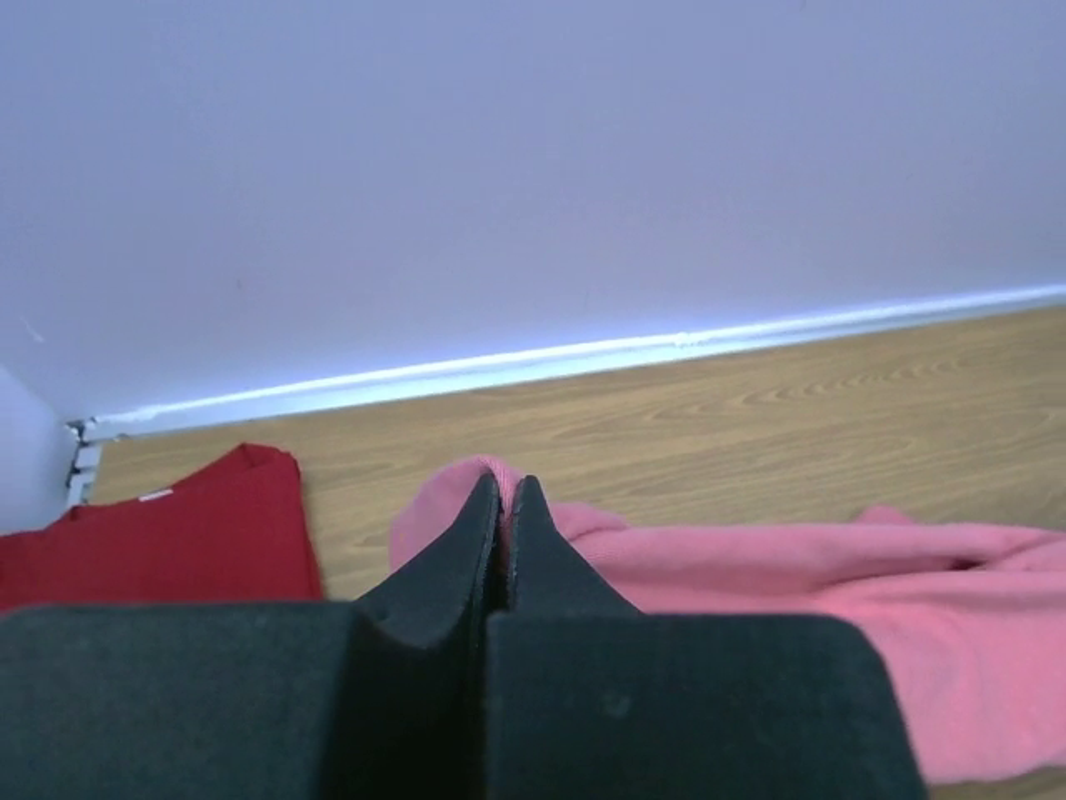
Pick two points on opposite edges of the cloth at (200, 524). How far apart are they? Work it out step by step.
Physical span: about 21.2 cm
Edge pixels: (41, 530), (304, 521)
Span in the image = sqrt((304 - 41)^2 + (530 - 521)^2) = 263 px
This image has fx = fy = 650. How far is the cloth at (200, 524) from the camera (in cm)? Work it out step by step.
Distance = focal length * physical span / span in the image = 650 * 21.2 / 263 = 52.4 cm
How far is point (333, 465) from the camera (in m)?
0.590
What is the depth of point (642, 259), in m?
0.600
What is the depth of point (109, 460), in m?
0.596
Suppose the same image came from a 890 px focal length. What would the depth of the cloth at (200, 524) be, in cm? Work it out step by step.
Distance = focal length * physical span / span in the image = 890 * 21.2 / 263 = 71.7 cm
